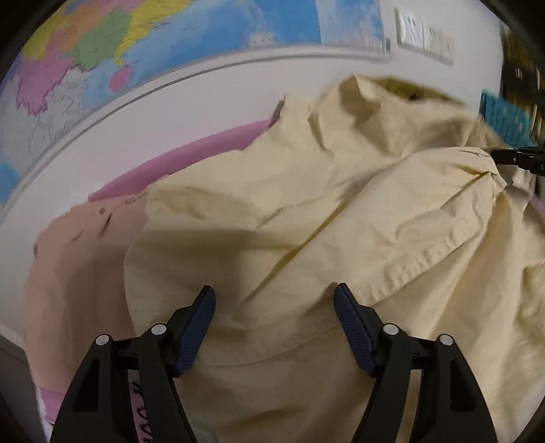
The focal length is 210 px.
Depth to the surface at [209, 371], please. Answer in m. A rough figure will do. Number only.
0.10
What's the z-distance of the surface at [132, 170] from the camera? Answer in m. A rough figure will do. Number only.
0.23
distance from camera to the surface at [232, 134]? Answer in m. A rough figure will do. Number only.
0.26
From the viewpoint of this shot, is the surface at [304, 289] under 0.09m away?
no
